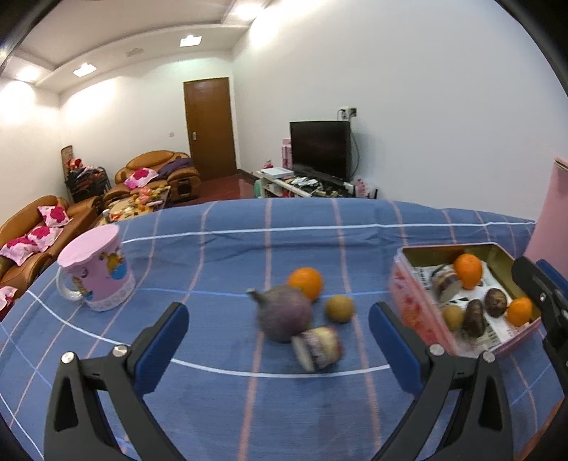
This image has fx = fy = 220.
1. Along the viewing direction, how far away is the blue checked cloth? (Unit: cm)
13.3
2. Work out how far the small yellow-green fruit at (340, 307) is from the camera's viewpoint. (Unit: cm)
18.6
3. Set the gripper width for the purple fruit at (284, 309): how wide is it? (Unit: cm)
4.6
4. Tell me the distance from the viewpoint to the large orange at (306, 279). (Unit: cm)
20.9
